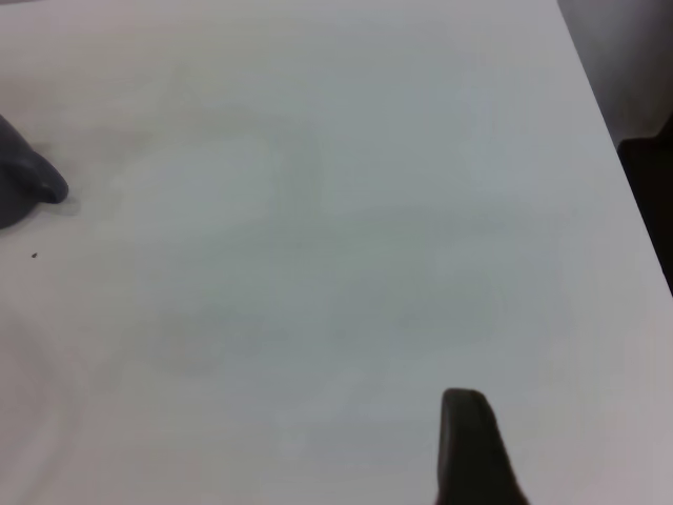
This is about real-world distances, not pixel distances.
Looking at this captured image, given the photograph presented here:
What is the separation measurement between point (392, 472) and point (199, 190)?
30.0 cm

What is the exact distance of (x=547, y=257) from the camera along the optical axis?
0.54 metres

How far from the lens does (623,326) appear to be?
505 mm

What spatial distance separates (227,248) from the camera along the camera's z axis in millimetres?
554

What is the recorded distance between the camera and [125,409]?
486mm

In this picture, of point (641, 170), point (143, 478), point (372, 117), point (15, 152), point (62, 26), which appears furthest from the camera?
point (641, 170)

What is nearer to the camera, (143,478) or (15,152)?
(143,478)

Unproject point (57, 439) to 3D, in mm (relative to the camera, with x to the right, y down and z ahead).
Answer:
(-202, 134, 477)

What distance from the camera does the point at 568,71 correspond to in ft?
2.11

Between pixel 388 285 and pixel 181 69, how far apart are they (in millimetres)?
327

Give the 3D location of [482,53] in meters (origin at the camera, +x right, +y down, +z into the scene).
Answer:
(0.155, -0.210, 0.661)

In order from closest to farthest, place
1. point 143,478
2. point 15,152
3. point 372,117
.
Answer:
point 143,478 → point 15,152 → point 372,117

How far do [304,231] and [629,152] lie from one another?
0.84m

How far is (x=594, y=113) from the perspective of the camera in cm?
61.5

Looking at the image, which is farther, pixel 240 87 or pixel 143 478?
pixel 240 87

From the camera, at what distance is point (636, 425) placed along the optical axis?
0.47 meters

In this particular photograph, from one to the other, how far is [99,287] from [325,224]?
198 mm

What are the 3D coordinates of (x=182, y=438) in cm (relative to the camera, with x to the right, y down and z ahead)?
(-10.9, 13.3, 47.3)

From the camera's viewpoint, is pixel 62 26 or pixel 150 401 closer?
pixel 150 401

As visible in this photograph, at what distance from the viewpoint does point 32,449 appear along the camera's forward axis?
474 mm

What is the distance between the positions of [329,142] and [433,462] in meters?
0.31

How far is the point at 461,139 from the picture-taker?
60.5cm

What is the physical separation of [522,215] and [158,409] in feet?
1.12
